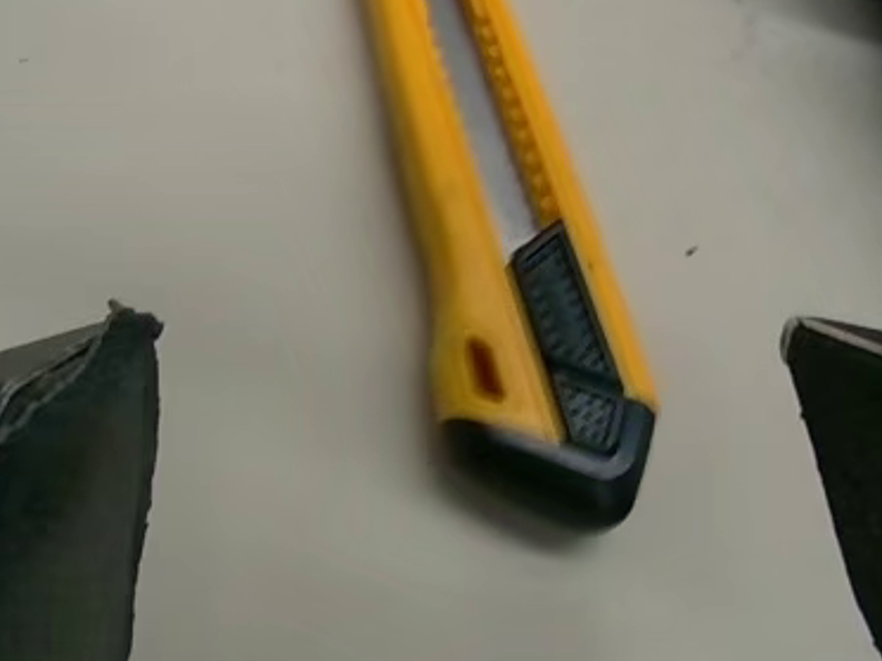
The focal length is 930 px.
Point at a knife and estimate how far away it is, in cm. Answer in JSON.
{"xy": [496, 313], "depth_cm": 14.1}
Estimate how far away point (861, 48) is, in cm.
19.7
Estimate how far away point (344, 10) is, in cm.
16.5
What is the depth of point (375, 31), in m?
0.164
